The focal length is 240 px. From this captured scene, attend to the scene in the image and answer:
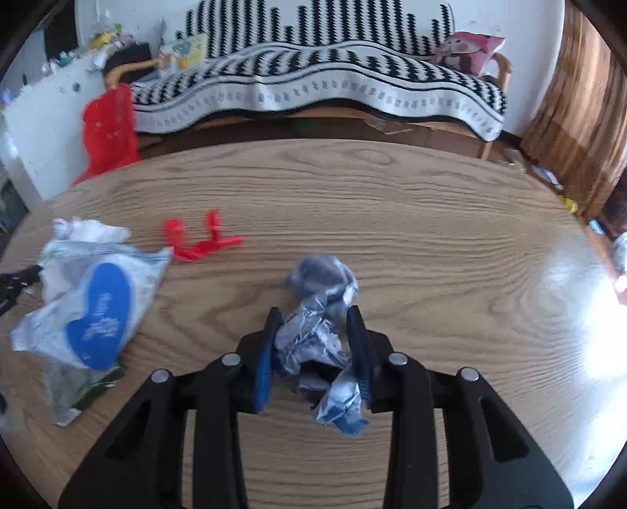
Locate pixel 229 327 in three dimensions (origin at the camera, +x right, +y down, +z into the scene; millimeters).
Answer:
(-49, 41, 127)

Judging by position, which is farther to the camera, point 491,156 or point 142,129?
point 491,156

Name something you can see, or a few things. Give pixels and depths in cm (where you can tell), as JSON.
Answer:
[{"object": "white tissue", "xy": [90, 231]}, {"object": "red scrap", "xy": [205, 247], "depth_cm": 15.6}, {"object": "baby wipes bag", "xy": [93, 309]}, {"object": "crumpled blue-grey wrapper", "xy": [317, 333], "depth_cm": 9.8}]

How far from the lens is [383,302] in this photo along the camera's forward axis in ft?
0.446

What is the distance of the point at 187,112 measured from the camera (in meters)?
0.650

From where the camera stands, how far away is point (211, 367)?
6.9cm

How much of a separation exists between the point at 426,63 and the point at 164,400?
3.268 feet

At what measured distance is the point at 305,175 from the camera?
20.8 cm

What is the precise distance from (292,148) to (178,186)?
12.8cm

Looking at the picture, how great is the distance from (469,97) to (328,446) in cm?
94.4

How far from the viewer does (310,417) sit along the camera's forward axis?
0.099 metres

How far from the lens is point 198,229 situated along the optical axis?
173 millimetres

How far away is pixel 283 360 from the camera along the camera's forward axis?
0.093 m

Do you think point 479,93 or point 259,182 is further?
point 479,93

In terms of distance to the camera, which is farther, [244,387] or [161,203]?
[161,203]

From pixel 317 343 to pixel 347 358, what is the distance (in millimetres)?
14

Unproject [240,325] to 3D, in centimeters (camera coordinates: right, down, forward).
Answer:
(-4.3, 3.9, 12.8)

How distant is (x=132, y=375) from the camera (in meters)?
0.104
